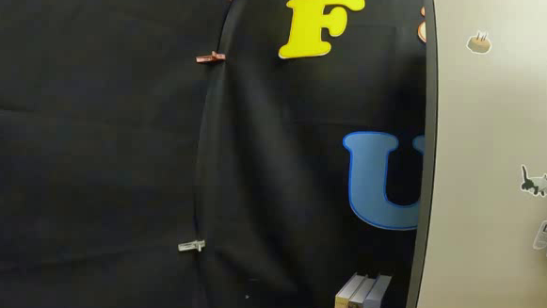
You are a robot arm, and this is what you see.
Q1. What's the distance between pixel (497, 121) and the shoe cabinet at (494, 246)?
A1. Approx. 0.210 metres

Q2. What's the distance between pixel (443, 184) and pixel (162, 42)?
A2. Approx. 0.912 metres

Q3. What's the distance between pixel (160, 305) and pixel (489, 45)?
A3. Approx. 1.097 metres

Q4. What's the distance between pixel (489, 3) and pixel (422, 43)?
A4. Approx. 0.468 metres

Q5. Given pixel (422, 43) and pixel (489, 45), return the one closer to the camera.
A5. Pixel (489, 45)

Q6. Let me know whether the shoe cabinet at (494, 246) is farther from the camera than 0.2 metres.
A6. Yes

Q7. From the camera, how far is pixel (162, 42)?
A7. Approx. 0.874 metres

